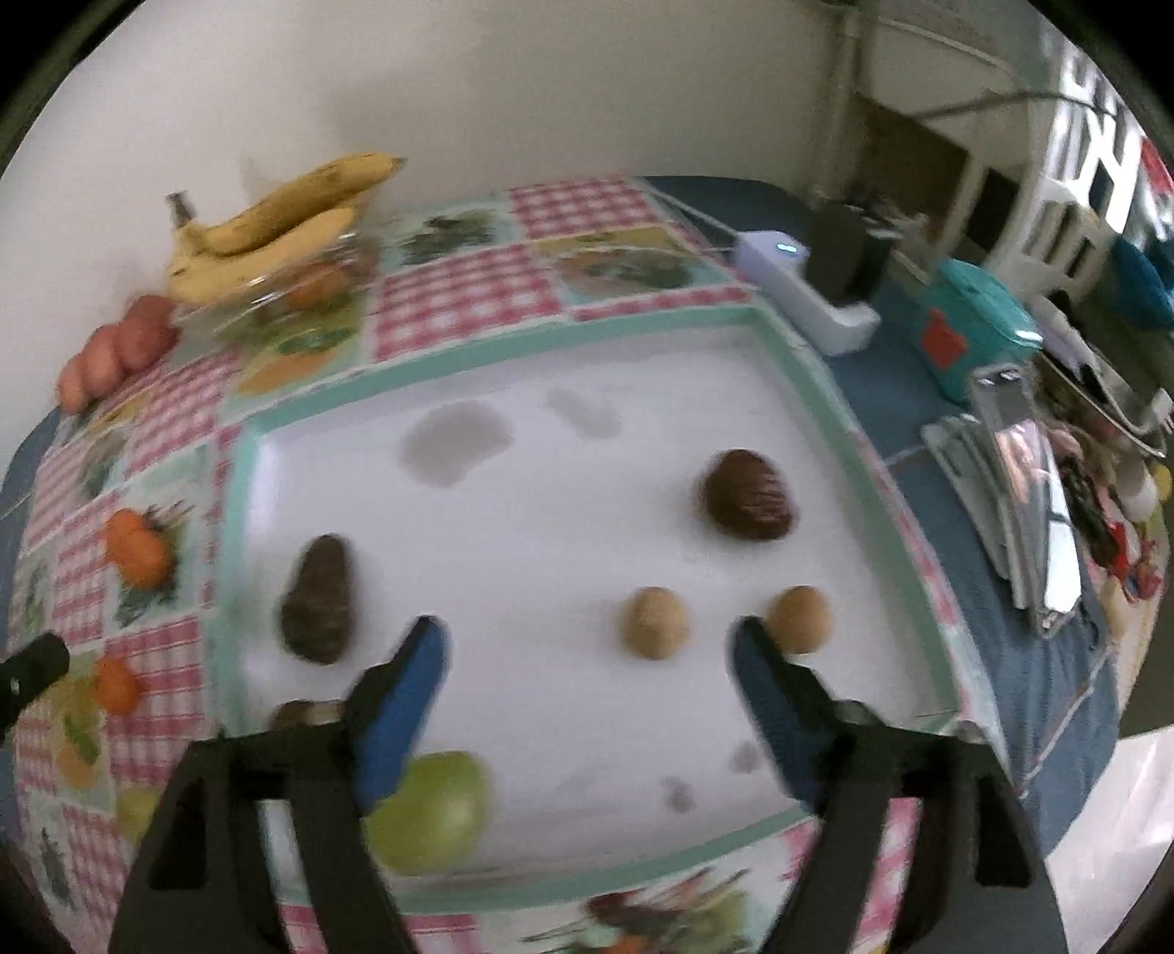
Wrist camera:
Prompt: Moving your eyes downward from the top of the picture, which do you hit first: the green fruit seen at (x=430, y=826) or the tan round fruit seen at (x=654, y=627)?
Response: the tan round fruit

Prompt: Working up from the photo's lower edge, would the green fruit seen at (x=430, y=826) be met sooner than the tan round fruit seen at (x=654, y=627)?
Response: yes

Prompt: If the camera were centred on the green fruit seen at (x=430, y=826) and should pan to centre the tan round fruit seen at (x=654, y=627), which pan direction would be an error, left or right?
Response: left

Prompt: Which is horizontally closer to the right edge of the image, the small round brown fruit seen at (x=800, y=614) or the green fruit seen at (x=430, y=826)?
Response: the small round brown fruit

